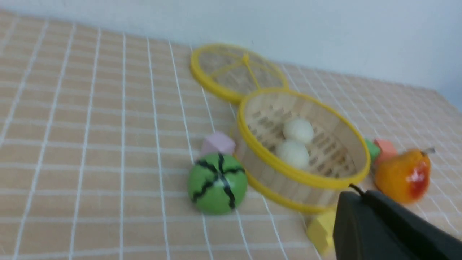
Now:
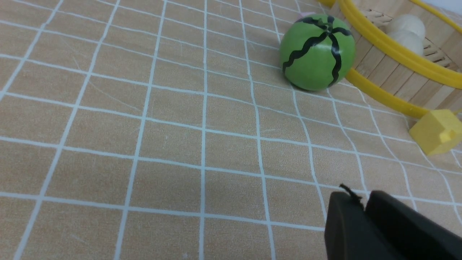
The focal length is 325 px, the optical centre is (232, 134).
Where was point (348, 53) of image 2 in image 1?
[239, 186]
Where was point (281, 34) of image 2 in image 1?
[194, 152]
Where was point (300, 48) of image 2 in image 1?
[199, 190]
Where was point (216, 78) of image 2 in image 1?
[132, 225]
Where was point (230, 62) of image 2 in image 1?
[146, 201]
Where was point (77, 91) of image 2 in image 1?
out of view
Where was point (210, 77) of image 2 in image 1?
[126, 228]
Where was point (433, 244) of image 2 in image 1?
on the gripper
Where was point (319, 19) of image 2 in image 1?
[211, 164]
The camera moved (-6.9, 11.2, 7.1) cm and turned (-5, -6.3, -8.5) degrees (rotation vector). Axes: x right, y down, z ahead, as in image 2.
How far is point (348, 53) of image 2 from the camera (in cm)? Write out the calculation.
Match in image 1: (239, 186)
Lens distortion: small
Without the rotation = (239, 186) rotated by (5, 6.3, 8.5) degrees = (269, 161)
Shift in y = 161 − 53 = 108 px
Pixels from centre = 161 − 134 = 27 px
Depth = (focal length × move down − pixels from centre × move ahead) / shift = (325 × 11.2 − 27 × 7.1) / 108 = (3640 − 191.7) / 108 = 3448.3 / 108 = 31.9 cm
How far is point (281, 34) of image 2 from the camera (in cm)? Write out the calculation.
Match in image 1: (194, 152)
Lens distortion: small
Without the rotation = (194, 152) rotated by (5, 6.3, 8.5) degrees = (230, 121)
Shift in y = 121 − 34 = 87 px
Pixels from centre = 121 − 134 = -13 px
Depth = (focal length × move down − pixels from centre × move ahead) / shift = (325 × 11.2 − (-13) × 7.1) / 87 = (3640 − (-92.3)) / 87 = 3732.3 / 87 = 42.9 cm
